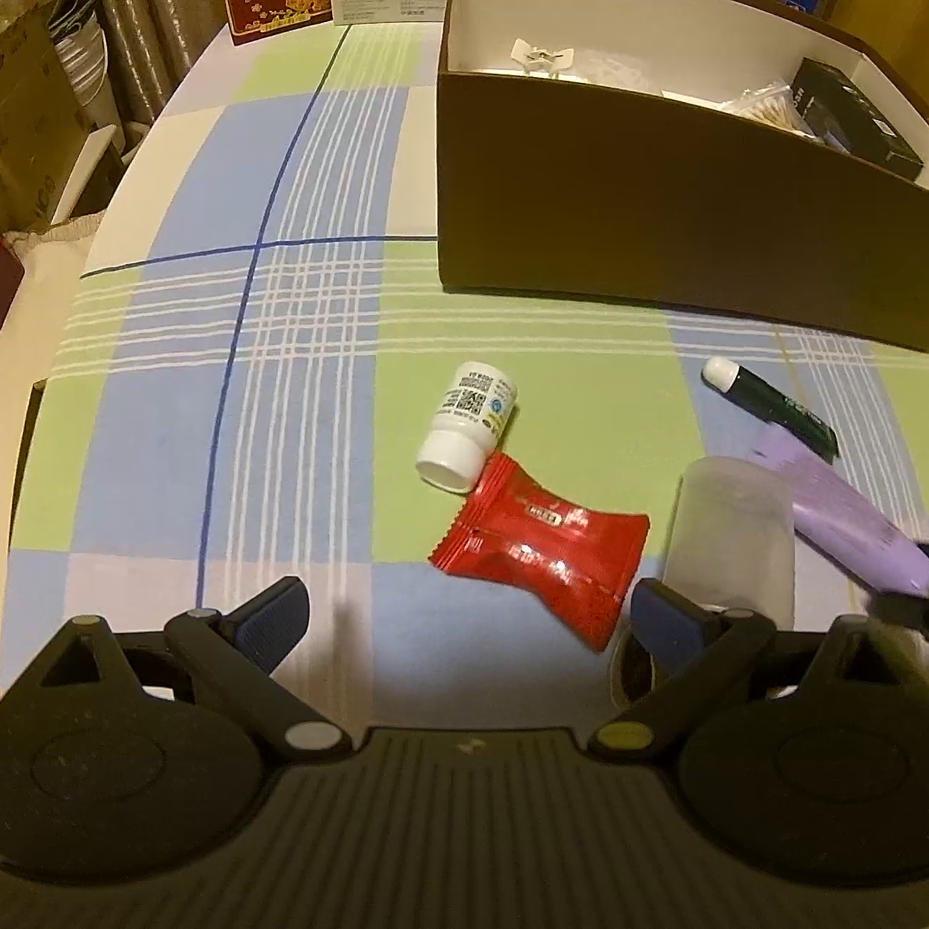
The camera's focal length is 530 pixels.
To grasp the small white bottle near (467,427), the gripper must open about 2.6 centimeters.
In the real world, the longest dimension of the small white bottle near (467,427) is about 5.1 centimeters.
From the viewpoint of this photo, the brown box near (566,185) is 18.9 centimeters away.
The small white bottle near (467,427) is at a depth of 19.8 centimeters.
